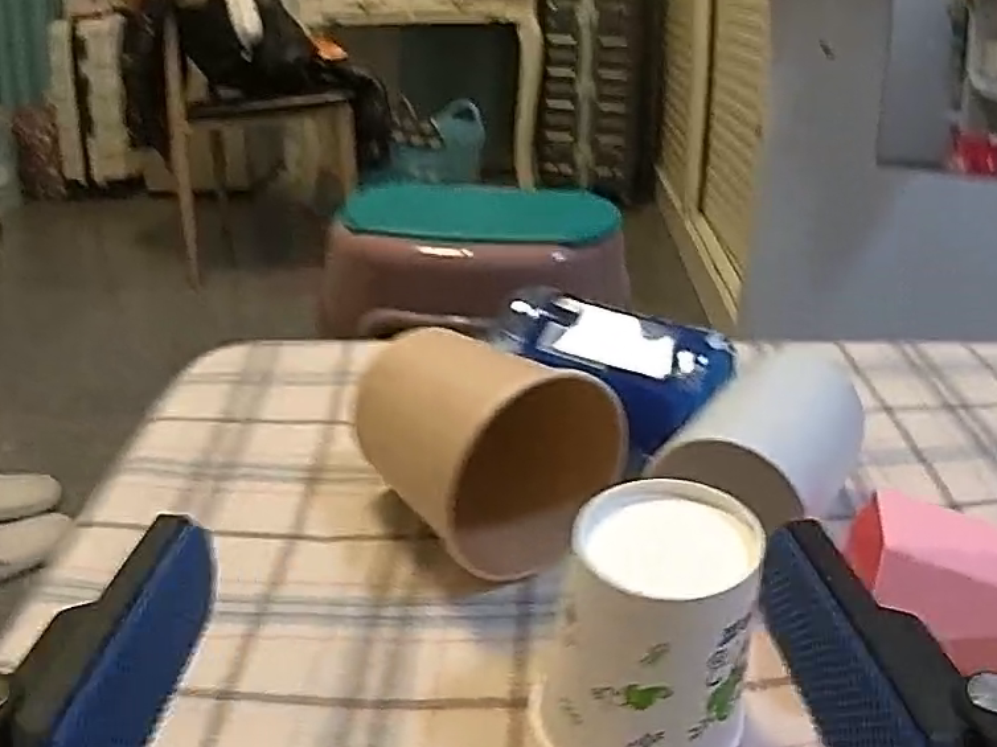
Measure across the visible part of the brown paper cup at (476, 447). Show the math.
Real span ≈ 7.1 cm
Opposite edges: (424, 519), (537, 364)
Span in pixels = √((537 - 424)² + (519 - 364)²) = 192 px
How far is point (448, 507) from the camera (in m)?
0.28
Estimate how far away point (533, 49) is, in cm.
231.4
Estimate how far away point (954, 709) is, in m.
0.07
